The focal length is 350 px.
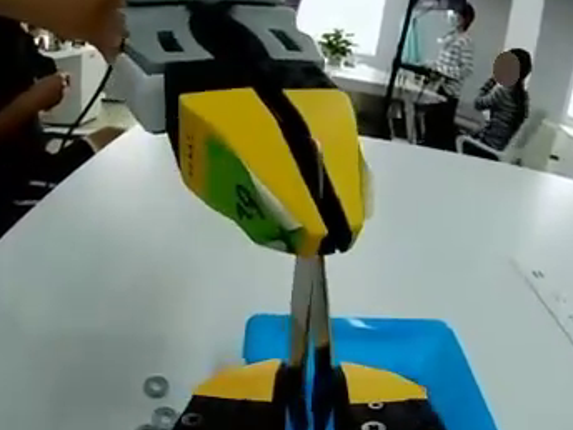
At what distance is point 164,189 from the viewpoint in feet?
1.363

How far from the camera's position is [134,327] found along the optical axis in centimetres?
22.7

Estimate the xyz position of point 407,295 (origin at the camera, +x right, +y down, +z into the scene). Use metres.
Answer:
(0.107, 0.073, 0.295)

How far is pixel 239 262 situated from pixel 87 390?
175 millimetres

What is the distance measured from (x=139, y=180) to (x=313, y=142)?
397 millimetres

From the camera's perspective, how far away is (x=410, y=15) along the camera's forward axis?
1.587 metres

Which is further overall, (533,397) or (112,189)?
(112,189)

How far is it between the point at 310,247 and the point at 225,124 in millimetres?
35

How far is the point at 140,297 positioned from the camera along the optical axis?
0.833 feet

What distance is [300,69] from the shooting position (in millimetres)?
110

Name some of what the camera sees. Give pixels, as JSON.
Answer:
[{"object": "metal tweezers", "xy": [308, 300]}]

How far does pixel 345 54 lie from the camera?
9.646ft

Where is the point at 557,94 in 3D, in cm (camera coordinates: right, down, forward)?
(321.2, -144.2, 310.6)

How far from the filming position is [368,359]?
0.201 meters

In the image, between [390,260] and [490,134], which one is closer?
[390,260]

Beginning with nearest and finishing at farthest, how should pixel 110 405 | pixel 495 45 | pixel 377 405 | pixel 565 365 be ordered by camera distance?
pixel 377 405
pixel 110 405
pixel 565 365
pixel 495 45

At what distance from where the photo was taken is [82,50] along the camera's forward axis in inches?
104.61
